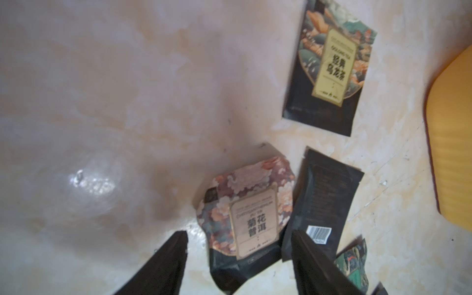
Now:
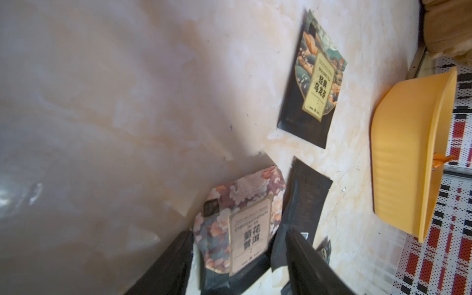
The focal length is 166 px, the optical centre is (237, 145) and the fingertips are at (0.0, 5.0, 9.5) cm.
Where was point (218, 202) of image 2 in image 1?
[217, 190]
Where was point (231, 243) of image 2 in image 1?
[234, 229]
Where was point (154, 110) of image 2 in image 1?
[156, 112]
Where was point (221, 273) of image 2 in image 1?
[228, 255]
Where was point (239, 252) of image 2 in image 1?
[244, 238]
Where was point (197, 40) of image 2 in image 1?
[188, 45]
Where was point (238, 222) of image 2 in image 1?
[239, 210]
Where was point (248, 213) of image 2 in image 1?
[249, 202]
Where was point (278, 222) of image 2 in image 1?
[288, 213]
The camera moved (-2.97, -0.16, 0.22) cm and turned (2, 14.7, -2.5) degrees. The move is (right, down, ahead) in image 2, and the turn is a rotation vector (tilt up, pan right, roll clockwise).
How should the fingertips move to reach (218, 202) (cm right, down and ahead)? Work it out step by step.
In image 1: (217, 190)
Lens distortion: small
Corrected for the turn = (217, 190) rotated by (-2, -14.7, 2.5) degrees = (169, 198)
Shift in x = 169 - 218 = -49 px
Pixels from centre = 169 - 237 = -68 px
Depth = (focal length * move right - pixels from centre * move ahead) / shift = (166 * (-2.97) - (-68) * 0.22) / (-49) = (-493.02 - (-14.96)) / (-49) = -478.06 / (-49) = 9.8 cm
Right of the camera: about -1.1 cm
Down from the camera: about 3.1 cm
Offset = (right, down, depth) - fingertips = (-1.1, 3.1, 9.8) - (0.0, 5.0, 9.5) = (-1.1, -1.9, 0.3) cm
Between the fingers? maybe
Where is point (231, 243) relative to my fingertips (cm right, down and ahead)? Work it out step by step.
In image 1: (234, 229)
Lens distortion: small
Corrected for the turn = (234, 229) rotated by (-2, -14.7, 2.5) degrees = (186, 239)
Shift in x = 186 - 231 = -45 px
Pixels from centre = 186 - 237 = -51 px
Depth = (focal length * move right - pixels from centre * move ahead) / shift = (166 * (-2.97) - (-51) * 0.22) / (-45) = (-493.02 - (-11.22)) / (-45) = -481.8 / (-45) = 10.7 cm
Right of the camera: about -0.4 cm
Down from the camera: about 5.9 cm
Offset = (right, down, depth) - fingertips = (-0.4, 5.9, 10.7) - (0.0, 5.0, 9.5) = (-0.4, 0.9, 1.2) cm
Between the fingers? maybe
